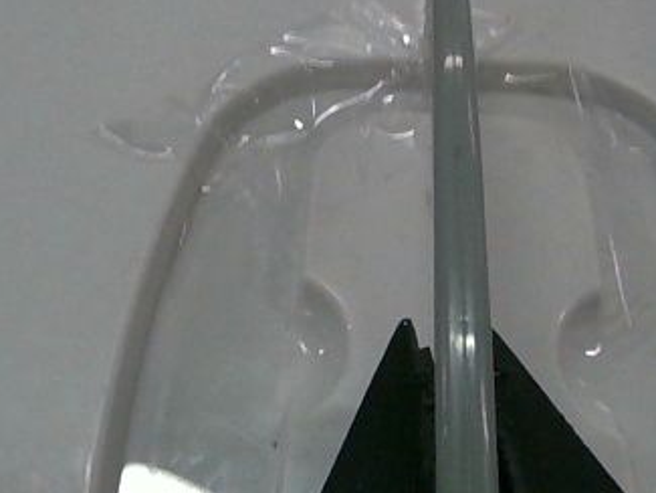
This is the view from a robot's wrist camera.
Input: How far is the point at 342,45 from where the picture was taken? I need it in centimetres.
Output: 15.9 centimetres
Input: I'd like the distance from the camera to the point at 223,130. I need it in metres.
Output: 0.152 metres
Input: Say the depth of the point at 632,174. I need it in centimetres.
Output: 14.1 centimetres
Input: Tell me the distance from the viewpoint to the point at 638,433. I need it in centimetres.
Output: 11.6 centimetres
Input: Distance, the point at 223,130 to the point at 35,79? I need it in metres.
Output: 0.040 metres
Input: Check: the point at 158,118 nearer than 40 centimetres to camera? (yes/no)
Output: Yes
